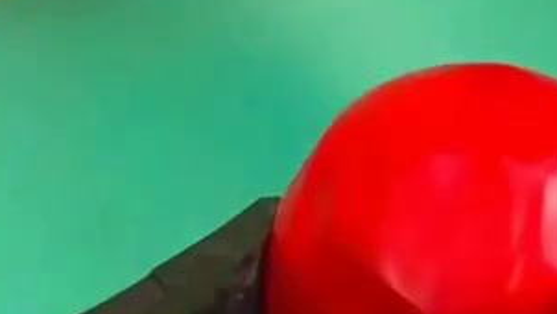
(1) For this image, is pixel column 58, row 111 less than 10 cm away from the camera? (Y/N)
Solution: N
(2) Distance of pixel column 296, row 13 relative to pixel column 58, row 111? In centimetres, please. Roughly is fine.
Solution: approximately 9 cm
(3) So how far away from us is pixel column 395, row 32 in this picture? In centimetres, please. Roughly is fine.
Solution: approximately 22 cm
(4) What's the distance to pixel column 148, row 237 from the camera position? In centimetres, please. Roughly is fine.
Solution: approximately 23 cm
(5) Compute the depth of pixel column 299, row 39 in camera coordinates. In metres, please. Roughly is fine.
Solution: approximately 0.22 m
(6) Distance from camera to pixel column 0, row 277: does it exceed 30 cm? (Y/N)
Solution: N
